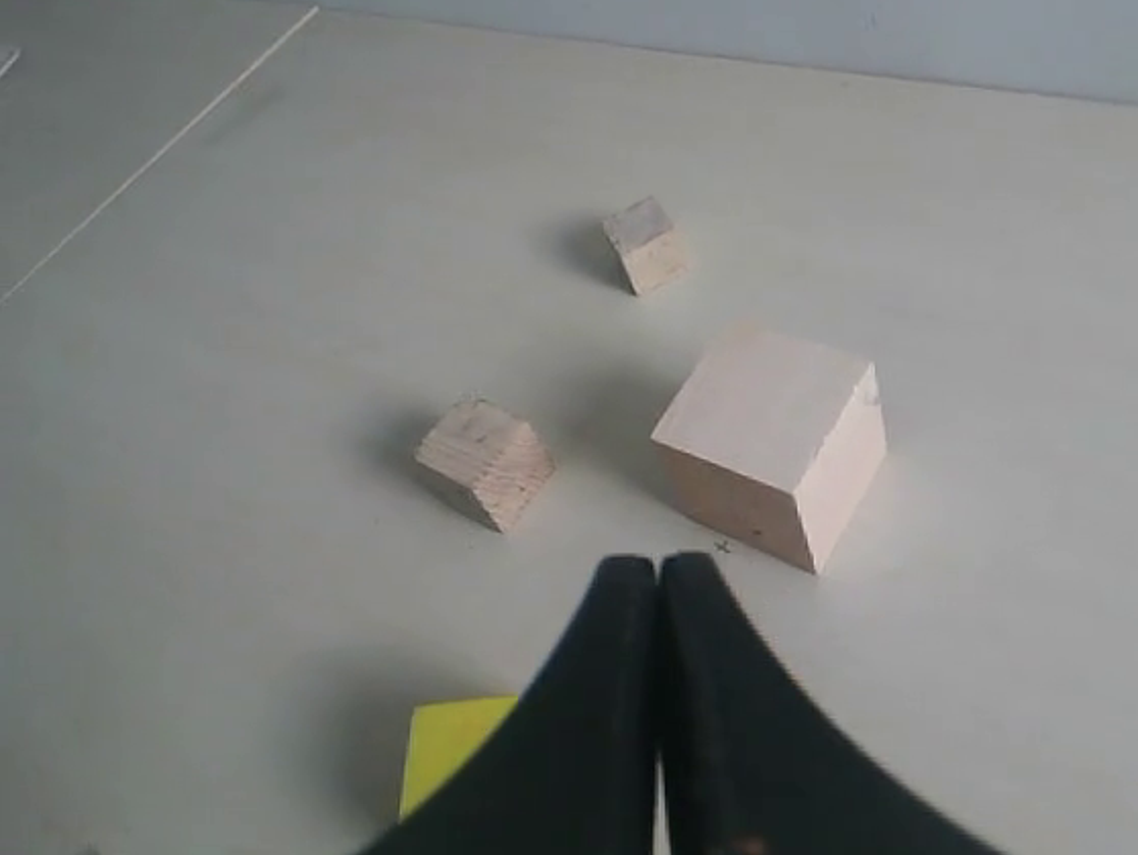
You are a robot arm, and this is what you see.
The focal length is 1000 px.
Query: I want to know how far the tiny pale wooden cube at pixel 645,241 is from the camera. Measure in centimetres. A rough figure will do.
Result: ~63 centimetres
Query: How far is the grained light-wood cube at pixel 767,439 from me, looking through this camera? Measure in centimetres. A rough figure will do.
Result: ~46 centimetres
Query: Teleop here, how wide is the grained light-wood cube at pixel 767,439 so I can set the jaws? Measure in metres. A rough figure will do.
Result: ~0.11 metres
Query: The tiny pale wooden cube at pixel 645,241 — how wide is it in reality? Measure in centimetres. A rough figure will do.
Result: ~4 centimetres
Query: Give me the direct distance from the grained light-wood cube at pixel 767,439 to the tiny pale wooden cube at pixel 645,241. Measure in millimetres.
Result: ~209 millimetres
